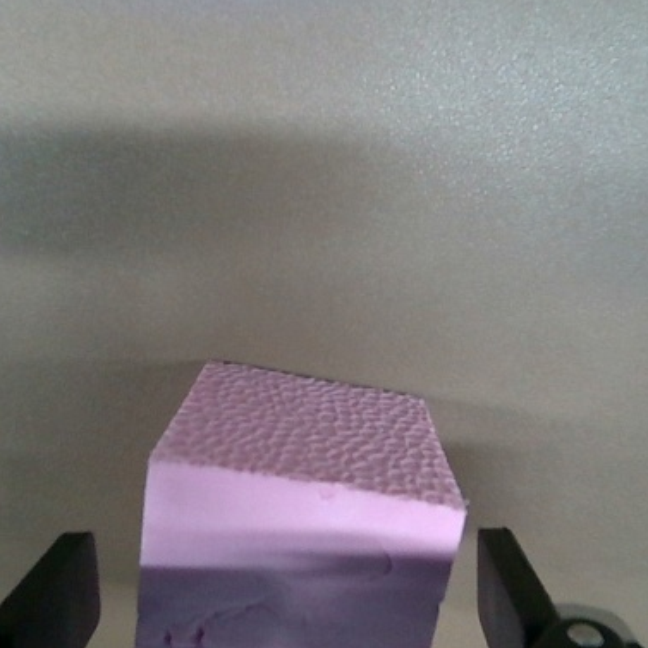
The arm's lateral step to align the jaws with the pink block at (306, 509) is 6 mm to the right.
